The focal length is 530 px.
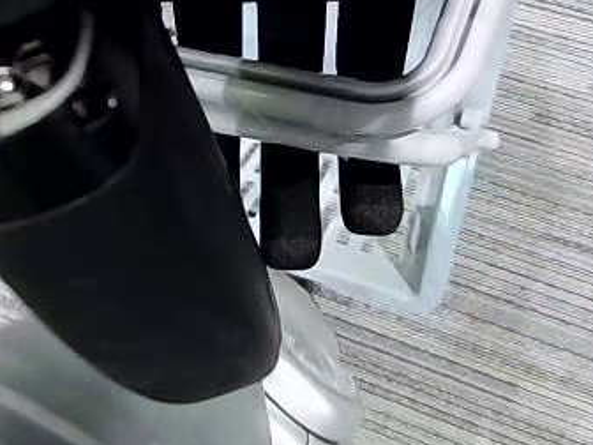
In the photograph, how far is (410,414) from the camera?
0.595 meters

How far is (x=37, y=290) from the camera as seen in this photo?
5.9 centimetres

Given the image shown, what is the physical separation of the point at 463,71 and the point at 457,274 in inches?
20.74

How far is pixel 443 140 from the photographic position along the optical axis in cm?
12.3

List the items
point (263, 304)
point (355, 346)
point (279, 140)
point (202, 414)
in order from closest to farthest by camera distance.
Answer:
point (263, 304), point (279, 140), point (202, 414), point (355, 346)

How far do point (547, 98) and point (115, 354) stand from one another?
2.151 ft

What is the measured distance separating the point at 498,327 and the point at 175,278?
1.945 feet

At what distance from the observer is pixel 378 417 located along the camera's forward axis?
59.6cm

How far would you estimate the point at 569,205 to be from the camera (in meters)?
0.613

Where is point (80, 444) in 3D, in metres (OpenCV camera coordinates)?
(-0.045, 0.045, 0.111)

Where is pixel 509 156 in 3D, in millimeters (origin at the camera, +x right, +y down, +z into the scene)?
(238, -77, 622)

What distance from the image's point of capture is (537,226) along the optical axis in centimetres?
61.2

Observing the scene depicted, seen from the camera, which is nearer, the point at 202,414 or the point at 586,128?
the point at 202,414

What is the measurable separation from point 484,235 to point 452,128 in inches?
20.37

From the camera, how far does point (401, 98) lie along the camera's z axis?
4.10 inches

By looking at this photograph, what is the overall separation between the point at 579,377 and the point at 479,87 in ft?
1.832

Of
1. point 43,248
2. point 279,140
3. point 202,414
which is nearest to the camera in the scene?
point 43,248

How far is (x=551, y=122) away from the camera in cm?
62.4

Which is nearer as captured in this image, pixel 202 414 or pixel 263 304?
pixel 263 304

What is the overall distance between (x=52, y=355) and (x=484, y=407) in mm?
565

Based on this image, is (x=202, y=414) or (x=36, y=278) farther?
(x=202, y=414)

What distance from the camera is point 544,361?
23.49 inches

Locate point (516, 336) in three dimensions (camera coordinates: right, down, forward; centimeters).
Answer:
(23.0, 11.8, 60.0)
